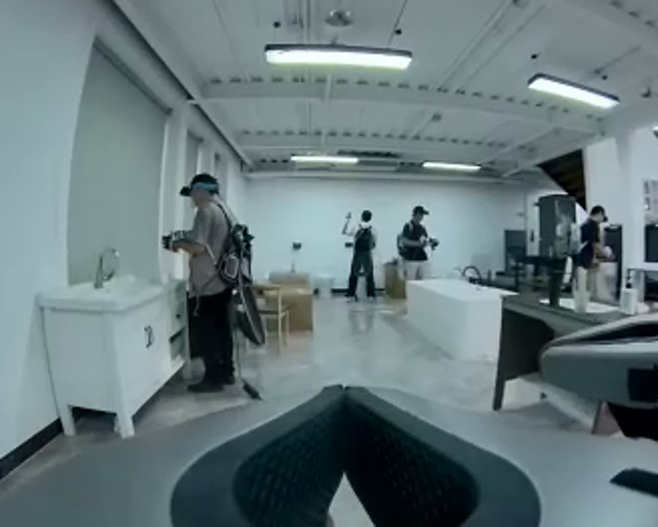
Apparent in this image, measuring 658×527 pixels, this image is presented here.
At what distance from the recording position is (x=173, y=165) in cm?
312.2

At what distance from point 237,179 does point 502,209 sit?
4.912m

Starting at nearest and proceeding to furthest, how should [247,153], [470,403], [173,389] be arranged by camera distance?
1. [470,403]
2. [173,389]
3. [247,153]

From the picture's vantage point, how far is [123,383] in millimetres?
1396

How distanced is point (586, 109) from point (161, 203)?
5.808 meters

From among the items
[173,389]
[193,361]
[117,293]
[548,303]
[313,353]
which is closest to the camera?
[548,303]

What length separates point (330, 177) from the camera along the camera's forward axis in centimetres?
509.9

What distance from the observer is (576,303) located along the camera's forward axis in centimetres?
120.3

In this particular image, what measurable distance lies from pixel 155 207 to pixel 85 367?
6.719ft

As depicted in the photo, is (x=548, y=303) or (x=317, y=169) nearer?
(x=548, y=303)

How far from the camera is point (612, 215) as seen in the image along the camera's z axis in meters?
3.655

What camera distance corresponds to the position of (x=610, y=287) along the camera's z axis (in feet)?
11.016

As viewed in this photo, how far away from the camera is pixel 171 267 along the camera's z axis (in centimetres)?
320.3

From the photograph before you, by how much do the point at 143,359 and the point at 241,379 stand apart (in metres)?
0.909

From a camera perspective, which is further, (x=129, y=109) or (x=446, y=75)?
(x=446, y=75)

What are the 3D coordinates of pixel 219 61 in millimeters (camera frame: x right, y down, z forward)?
(-1171, -2117, 2692)

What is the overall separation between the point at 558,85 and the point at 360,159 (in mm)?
3189

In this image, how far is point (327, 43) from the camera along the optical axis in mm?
2411

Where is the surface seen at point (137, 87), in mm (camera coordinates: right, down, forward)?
(-1818, -1629, 2301)

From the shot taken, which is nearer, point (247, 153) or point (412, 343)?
point (412, 343)

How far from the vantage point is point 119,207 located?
222.9cm

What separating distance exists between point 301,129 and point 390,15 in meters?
2.905

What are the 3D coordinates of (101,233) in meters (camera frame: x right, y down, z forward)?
(-1.731, -0.207, 1.986)
